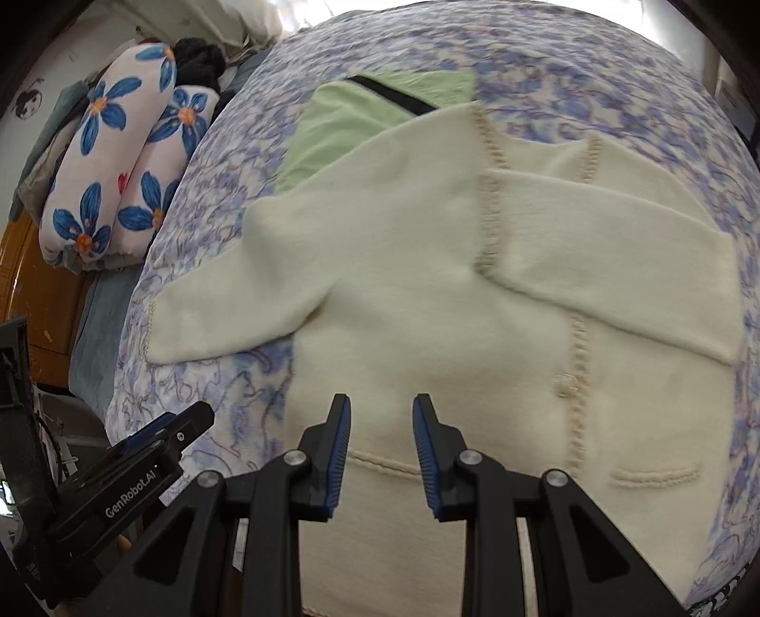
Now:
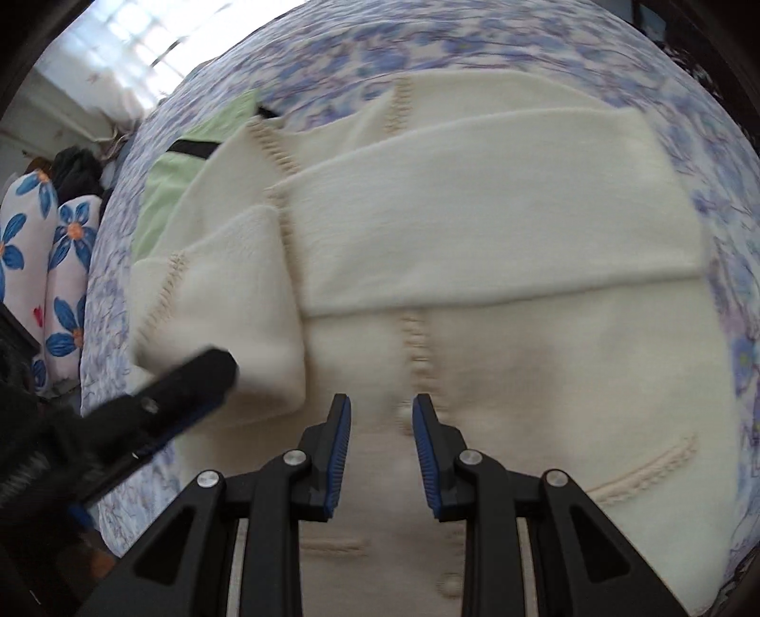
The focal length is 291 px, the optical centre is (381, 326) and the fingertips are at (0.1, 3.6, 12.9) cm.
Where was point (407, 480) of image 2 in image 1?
[552, 428]
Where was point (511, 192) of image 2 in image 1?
[647, 263]
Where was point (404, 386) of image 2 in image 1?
[567, 362]
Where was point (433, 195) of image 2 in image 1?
[606, 242]
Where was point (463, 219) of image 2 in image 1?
[619, 268]
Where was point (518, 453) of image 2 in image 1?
[615, 428]
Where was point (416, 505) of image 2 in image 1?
[553, 448]
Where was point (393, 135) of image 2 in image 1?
[586, 182]
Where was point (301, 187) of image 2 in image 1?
[514, 184]
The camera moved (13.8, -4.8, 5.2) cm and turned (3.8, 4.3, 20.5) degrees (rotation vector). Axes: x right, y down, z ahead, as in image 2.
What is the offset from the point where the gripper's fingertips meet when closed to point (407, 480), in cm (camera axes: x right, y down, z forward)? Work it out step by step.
Same point in image 1: (552, 428)
Lens distortion: too large to triangulate
Estimated depth ≈ 16.4 cm
Right of the camera ≈ 1.6 cm
Down from the camera ≈ 9.7 cm
From the fingertips = (right, down, depth) - fingertips = (1.6, 9.7, 16.4) - (0.1, 3.6, 12.9) = (1.5, 6.1, 3.5) cm
Between the fingers? no
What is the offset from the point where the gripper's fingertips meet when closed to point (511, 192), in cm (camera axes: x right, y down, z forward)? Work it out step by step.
Same point in image 1: (647, 263)
Lens distortion: too large to triangulate
Estimated depth ≈ 18.5 cm
Right of the camera ≈ 9.7 cm
Down from the camera ≈ -9.9 cm
From the fingertips = (right, down, depth) - fingertips = (9.7, -9.9, 18.5) - (0.1, 3.6, 12.9) = (9.6, -13.5, 5.6) cm
Between the fingers? no
